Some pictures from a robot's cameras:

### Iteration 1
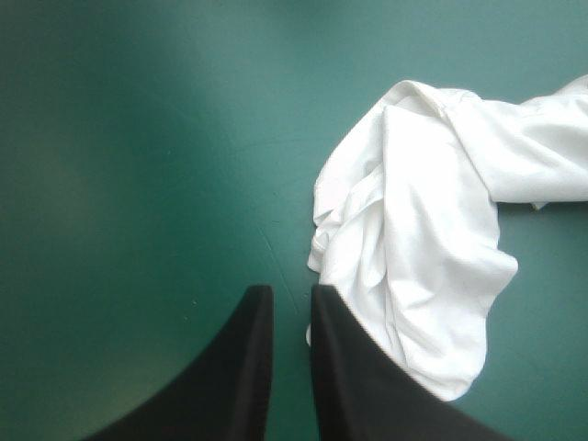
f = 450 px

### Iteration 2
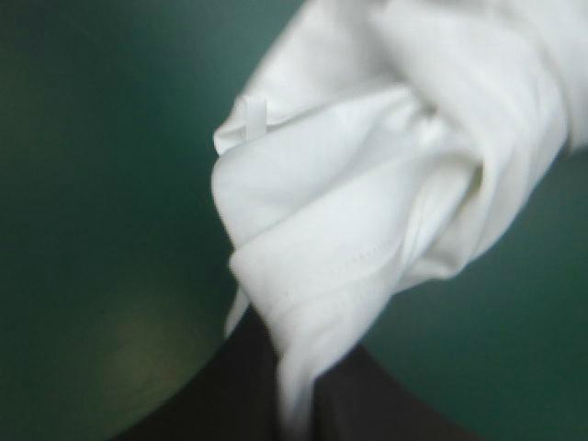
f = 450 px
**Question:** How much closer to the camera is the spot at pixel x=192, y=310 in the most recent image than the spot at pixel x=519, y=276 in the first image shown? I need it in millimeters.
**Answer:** 89 millimetres.

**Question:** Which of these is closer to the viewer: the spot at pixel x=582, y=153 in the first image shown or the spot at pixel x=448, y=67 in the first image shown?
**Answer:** The spot at pixel x=582, y=153 in the first image shown.

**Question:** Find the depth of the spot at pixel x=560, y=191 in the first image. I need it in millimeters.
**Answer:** 336 millimetres.

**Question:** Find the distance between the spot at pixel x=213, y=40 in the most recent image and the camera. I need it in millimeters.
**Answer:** 240 millimetres.

